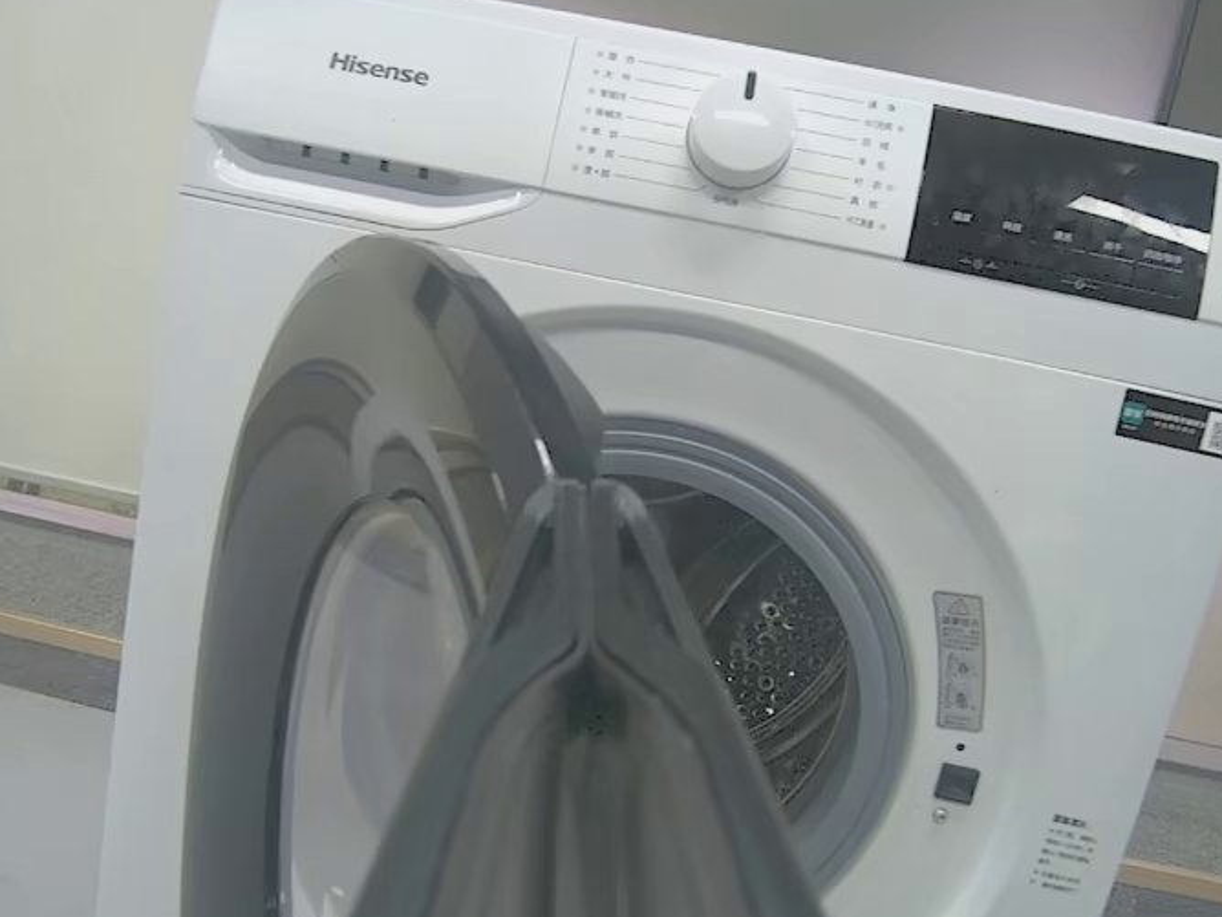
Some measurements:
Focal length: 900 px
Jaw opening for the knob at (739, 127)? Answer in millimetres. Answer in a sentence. To grasp the knob at (739, 127), the gripper must open about 52 mm.
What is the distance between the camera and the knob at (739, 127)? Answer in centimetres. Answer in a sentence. In camera coordinates, the knob at (739, 127) has a depth of 43.5 cm.
